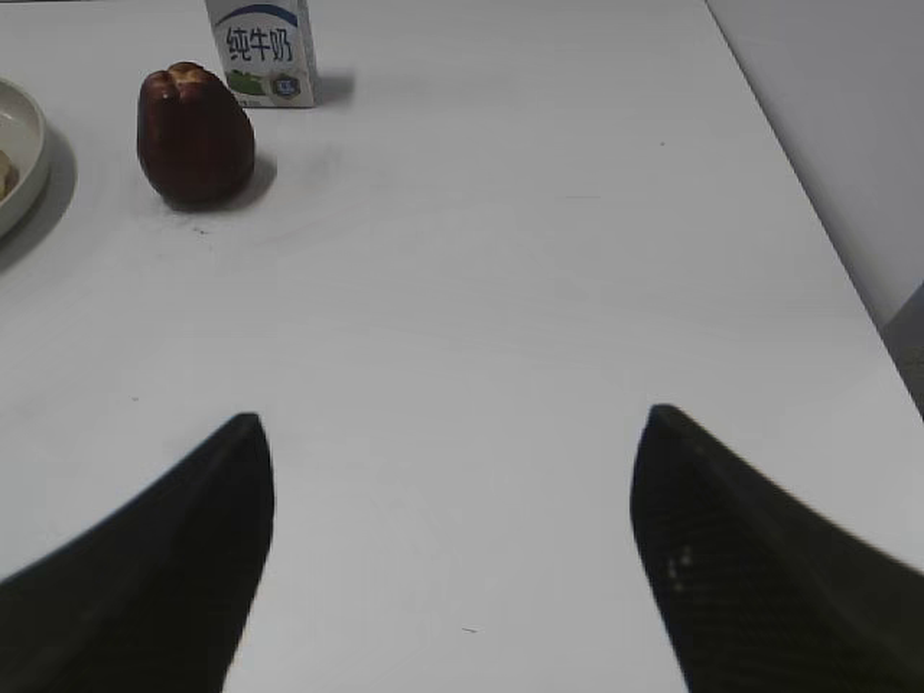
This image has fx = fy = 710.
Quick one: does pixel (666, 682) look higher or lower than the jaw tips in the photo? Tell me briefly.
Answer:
In the photo, pixel (666, 682) appears lower than the jaw tips.
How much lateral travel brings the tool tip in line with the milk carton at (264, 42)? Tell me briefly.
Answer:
About 11.5 cm left.
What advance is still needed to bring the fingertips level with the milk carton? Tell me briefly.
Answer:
I'd say 38.8 cm.
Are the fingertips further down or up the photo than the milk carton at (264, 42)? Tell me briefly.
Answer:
The fingertips are further down in the photo.
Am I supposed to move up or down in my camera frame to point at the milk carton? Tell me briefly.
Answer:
It's up.
